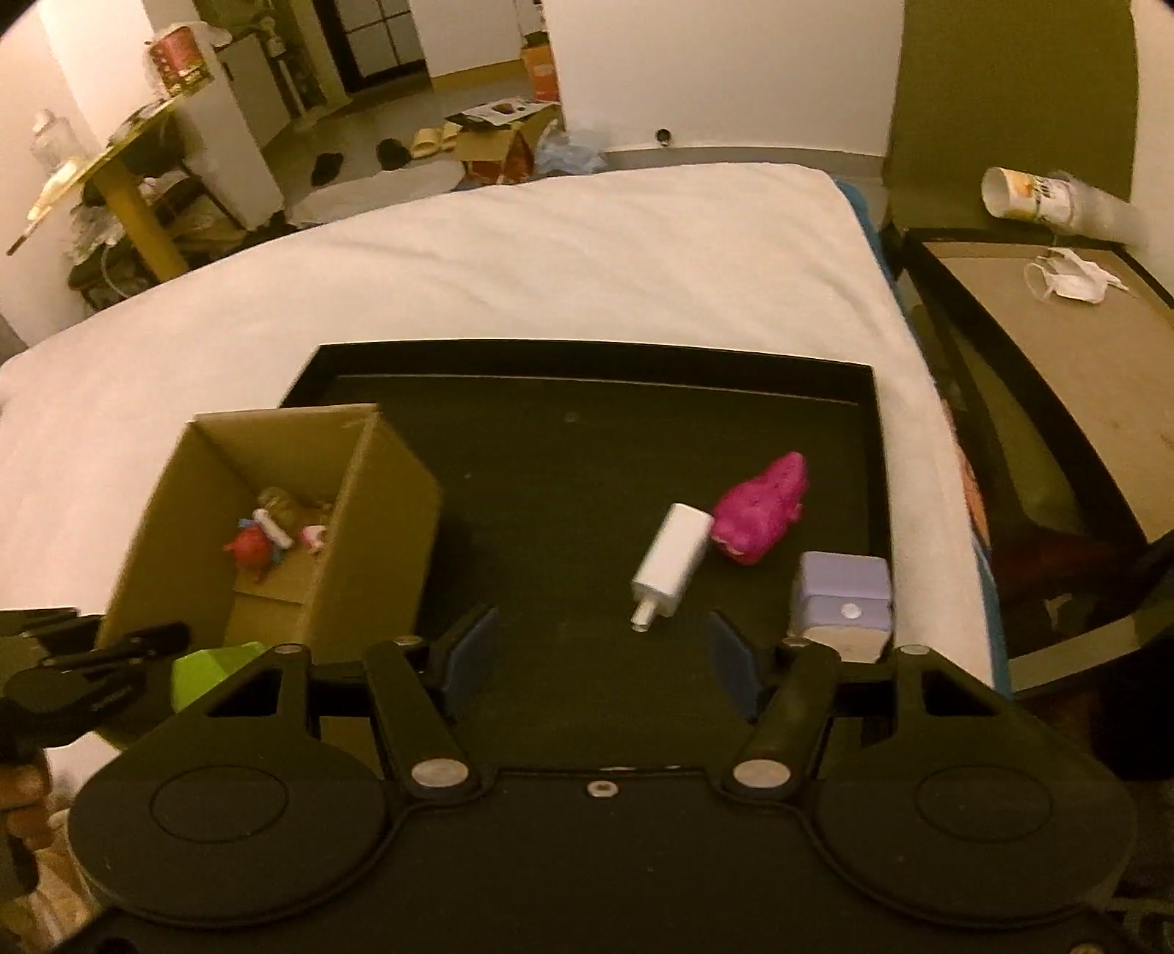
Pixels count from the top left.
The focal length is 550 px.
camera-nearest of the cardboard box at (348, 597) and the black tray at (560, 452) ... cardboard box
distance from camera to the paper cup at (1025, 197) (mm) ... 415
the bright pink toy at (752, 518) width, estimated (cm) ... 3
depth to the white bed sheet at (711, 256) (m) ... 0.43
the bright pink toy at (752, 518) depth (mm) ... 265
